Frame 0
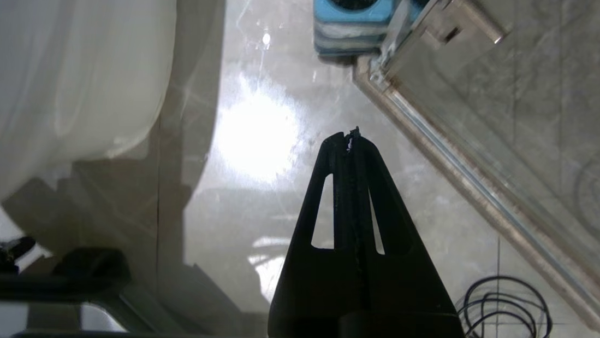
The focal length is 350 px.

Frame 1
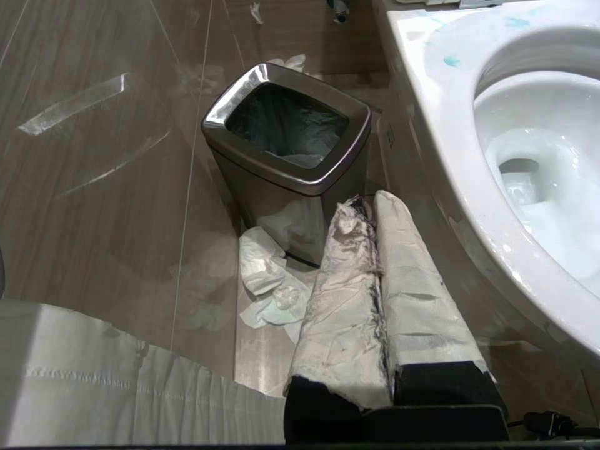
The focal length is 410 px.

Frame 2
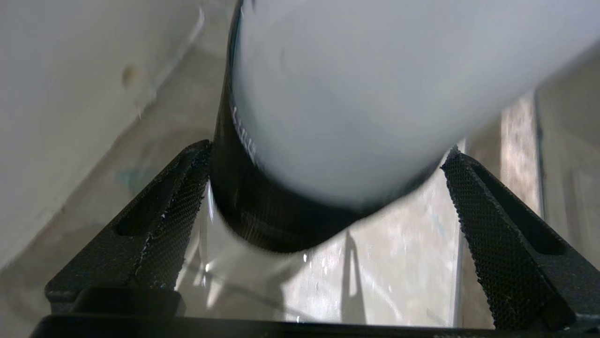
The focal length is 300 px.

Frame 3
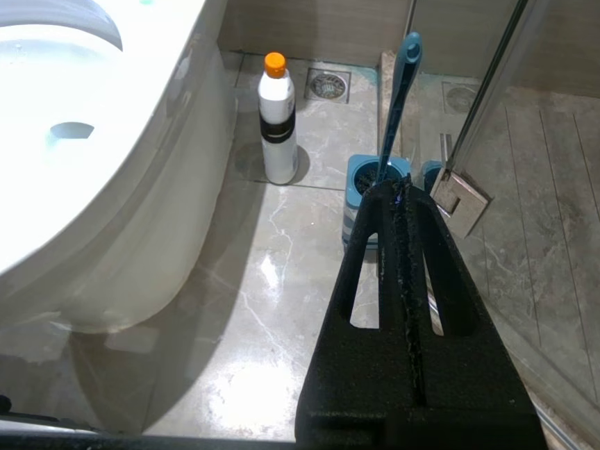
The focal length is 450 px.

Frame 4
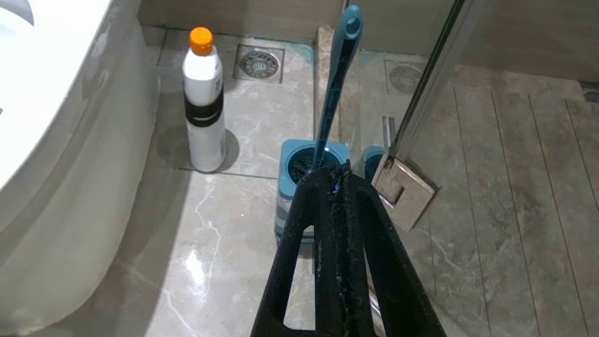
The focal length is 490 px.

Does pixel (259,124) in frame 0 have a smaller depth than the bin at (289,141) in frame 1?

Yep.

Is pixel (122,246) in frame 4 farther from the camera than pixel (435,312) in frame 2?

Yep.

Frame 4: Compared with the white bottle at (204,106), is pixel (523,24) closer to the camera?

Yep.

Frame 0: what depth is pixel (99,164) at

64.0 centimetres.

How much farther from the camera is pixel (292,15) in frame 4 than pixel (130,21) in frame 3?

52.6 centimetres.

